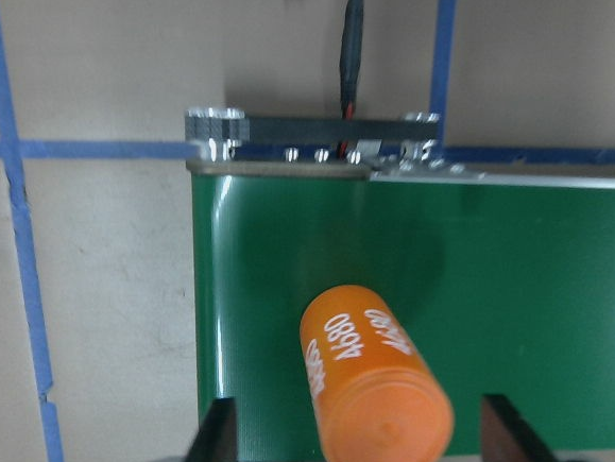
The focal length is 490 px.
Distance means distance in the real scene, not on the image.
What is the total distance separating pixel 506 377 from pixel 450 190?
10.6 cm

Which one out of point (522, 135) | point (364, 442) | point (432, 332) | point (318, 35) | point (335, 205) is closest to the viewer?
point (364, 442)

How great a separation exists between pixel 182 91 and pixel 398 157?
0.406ft

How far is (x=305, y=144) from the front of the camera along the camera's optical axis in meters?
0.228

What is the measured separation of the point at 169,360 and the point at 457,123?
0.757 ft

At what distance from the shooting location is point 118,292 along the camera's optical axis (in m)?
0.301

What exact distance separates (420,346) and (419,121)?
0.369 feet

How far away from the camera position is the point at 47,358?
1.015 feet

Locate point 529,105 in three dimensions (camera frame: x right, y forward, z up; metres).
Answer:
(0.131, 0.290, 0.074)

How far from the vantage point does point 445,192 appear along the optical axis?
0.226 meters

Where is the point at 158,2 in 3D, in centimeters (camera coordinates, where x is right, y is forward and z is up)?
(-7.7, 26.0, 11.9)

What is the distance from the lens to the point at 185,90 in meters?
0.273

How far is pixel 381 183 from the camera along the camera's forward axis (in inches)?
8.76

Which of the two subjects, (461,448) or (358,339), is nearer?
(358,339)

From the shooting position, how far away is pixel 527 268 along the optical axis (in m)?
0.239

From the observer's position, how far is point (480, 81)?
0.284 m

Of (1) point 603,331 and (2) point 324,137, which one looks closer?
(2) point 324,137

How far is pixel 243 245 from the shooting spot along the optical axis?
225 millimetres

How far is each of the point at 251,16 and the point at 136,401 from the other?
247 millimetres

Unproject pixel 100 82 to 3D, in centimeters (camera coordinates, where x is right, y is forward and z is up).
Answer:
(-11.2, 26.9, 8.0)

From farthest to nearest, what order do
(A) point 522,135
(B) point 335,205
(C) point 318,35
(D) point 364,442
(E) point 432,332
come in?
1. (A) point 522,135
2. (C) point 318,35
3. (E) point 432,332
4. (B) point 335,205
5. (D) point 364,442

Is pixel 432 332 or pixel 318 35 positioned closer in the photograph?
pixel 432 332

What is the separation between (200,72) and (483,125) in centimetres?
16.6
